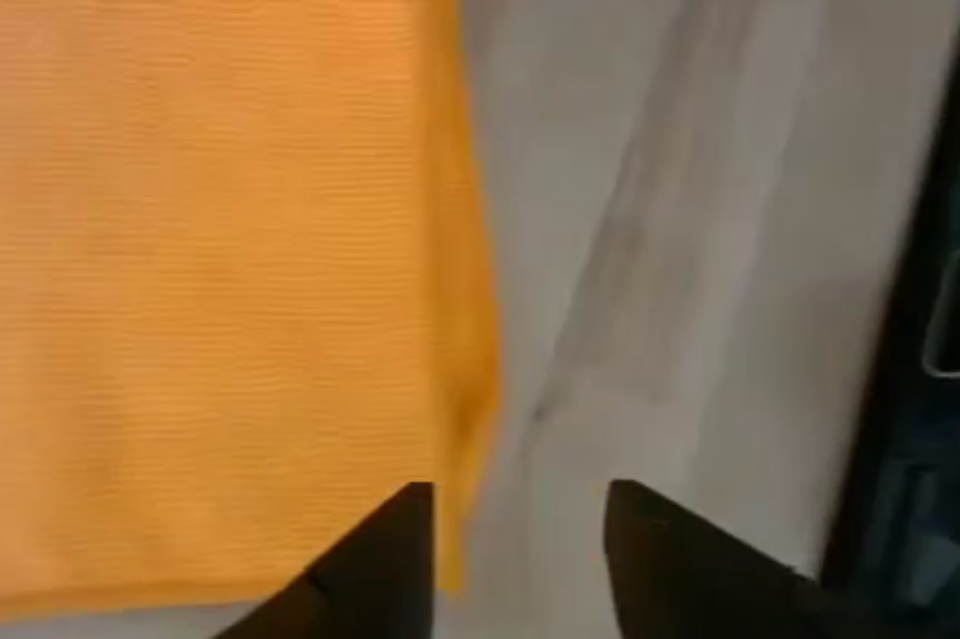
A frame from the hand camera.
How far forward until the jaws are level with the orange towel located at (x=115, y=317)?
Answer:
7 centimetres
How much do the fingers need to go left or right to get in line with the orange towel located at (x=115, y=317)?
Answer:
left 9 centimetres
